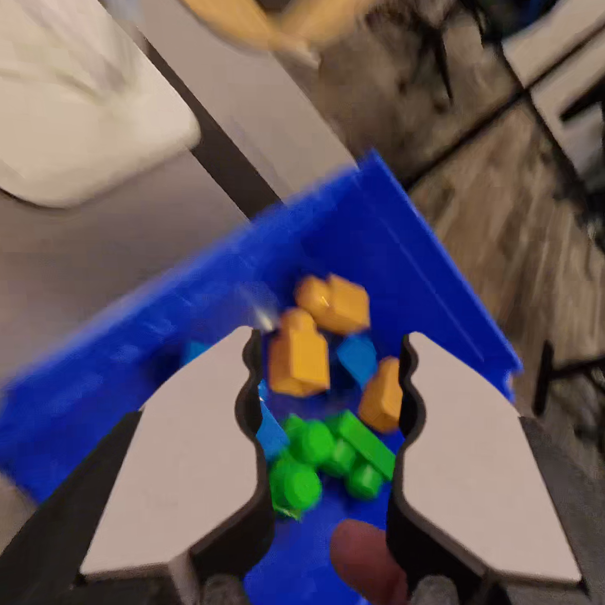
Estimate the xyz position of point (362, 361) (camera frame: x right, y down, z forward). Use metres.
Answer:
(0.054, 0.053, 0.351)

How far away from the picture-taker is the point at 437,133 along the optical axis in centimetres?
254.2

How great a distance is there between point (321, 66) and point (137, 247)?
6.660 feet

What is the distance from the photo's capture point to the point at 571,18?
341.6 centimetres

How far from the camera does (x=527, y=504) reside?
0.066m

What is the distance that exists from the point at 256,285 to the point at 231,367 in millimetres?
236

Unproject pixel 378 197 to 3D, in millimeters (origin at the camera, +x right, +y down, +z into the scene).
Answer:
(62, -79, 335)

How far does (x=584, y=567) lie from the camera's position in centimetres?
5.5

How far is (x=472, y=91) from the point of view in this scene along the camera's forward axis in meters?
3.167

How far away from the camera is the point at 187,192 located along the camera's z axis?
342 millimetres

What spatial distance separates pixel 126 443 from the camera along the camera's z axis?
84 millimetres

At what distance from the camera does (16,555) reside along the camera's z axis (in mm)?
62

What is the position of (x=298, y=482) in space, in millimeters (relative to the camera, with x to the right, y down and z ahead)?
(-1, 113, 244)

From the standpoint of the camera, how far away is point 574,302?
2.905m
